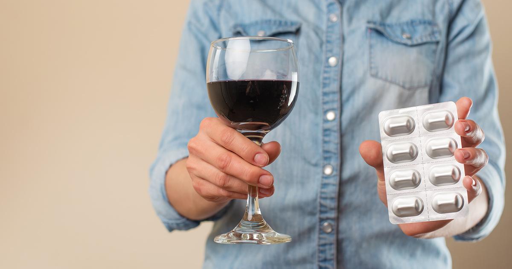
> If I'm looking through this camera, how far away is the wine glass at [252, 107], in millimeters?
~602 mm
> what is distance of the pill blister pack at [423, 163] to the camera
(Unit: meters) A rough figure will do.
~0.59 m
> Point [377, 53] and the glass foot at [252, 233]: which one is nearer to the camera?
the glass foot at [252, 233]
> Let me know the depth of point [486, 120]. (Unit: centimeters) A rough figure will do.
~88 cm
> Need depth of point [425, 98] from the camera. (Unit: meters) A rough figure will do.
~0.89 m
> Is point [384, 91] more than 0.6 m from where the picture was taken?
yep
